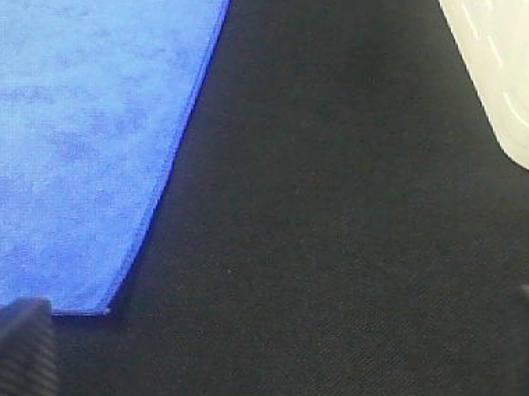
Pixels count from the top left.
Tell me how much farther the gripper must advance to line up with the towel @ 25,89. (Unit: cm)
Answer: 32.6 cm
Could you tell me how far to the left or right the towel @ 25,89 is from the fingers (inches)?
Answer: 5.8 in to the left
